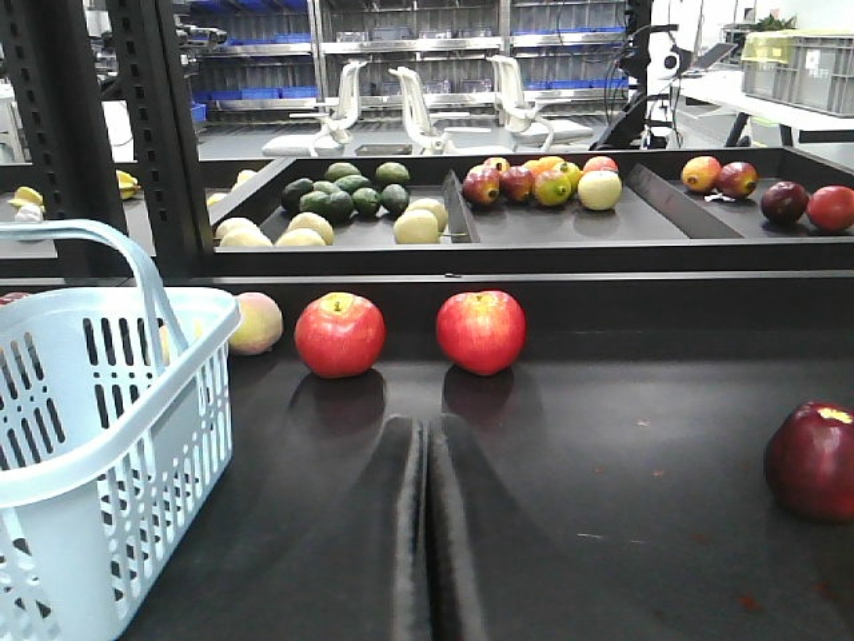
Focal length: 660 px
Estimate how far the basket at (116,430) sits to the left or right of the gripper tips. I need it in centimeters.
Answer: 16.6 centimetres to the left
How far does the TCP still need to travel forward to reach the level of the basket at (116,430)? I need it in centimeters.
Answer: 21.8 centimetres
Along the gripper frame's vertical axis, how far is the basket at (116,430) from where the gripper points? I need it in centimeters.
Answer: 12.8 centimetres down
